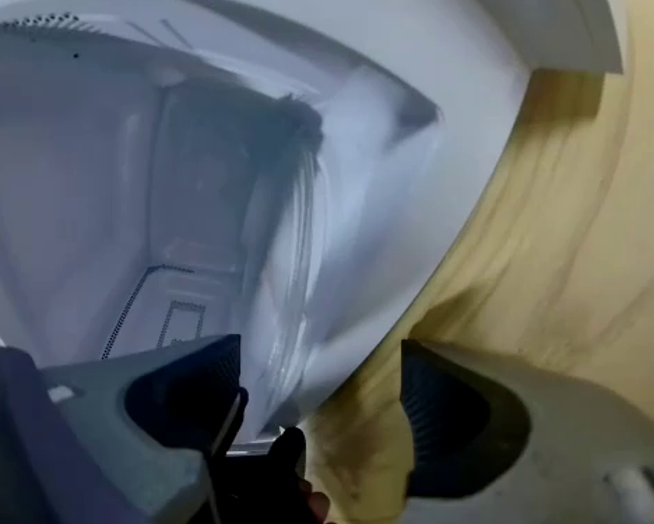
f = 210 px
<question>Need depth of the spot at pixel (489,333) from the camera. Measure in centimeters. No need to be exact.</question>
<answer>That's 8cm.</answer>
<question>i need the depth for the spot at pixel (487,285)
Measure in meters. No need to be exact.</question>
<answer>0.08m, roughly.</answer>
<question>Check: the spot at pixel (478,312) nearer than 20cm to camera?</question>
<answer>yes</answer>
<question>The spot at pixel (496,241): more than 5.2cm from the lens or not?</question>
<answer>yes</answer>
